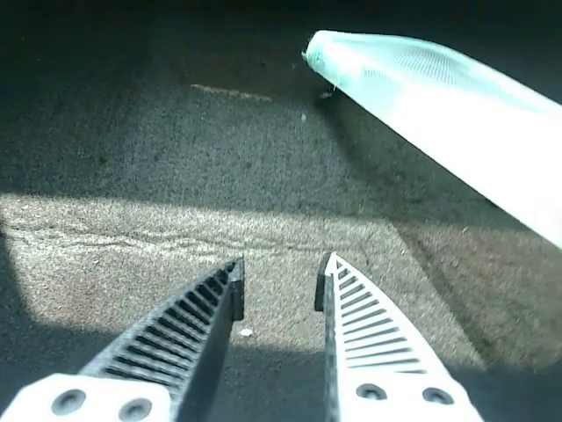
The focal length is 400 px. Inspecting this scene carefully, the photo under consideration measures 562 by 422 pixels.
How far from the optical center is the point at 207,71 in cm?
28.2

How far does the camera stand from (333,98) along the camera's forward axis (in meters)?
0.281

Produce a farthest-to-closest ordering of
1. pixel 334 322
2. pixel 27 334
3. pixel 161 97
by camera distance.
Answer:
pixel 161 97 > pixel 27 334 > pixel 334 322

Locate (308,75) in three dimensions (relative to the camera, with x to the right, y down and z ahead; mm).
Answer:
(27, -93, 285)

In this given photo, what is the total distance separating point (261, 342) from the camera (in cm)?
23.4

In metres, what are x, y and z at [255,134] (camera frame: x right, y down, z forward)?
(-0.011, -0.048, 0.271)

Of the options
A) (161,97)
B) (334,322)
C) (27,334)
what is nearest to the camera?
(334,322)

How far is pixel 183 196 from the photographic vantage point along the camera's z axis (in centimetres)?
25.5

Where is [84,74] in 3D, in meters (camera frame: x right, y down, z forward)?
(-0.128, -0.090, 0.276)

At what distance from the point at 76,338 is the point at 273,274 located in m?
0.117

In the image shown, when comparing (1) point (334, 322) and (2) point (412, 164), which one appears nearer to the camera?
(1) point (334, 322)

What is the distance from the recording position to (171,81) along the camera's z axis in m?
0.278

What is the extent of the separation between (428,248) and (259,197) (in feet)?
0.371

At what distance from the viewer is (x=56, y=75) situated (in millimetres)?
275

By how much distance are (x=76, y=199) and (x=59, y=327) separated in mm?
77

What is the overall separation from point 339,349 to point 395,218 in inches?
7.18

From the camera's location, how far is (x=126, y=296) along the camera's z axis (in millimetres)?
235

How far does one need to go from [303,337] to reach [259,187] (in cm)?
9.6

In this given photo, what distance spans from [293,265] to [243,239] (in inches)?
1.38

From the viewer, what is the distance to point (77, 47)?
282mm

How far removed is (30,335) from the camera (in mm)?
225
